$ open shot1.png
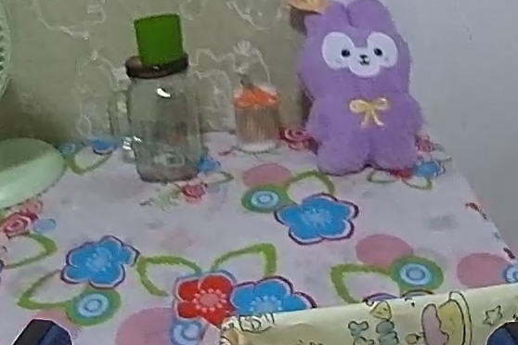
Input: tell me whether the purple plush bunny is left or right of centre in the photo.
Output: Right.
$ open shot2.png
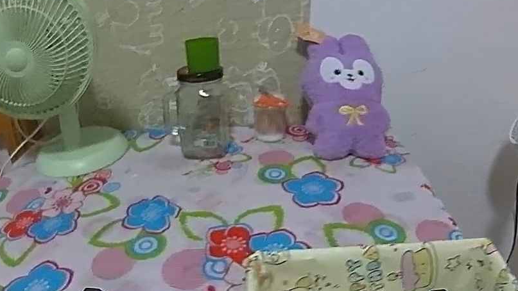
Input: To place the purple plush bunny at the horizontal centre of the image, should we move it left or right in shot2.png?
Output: Left.
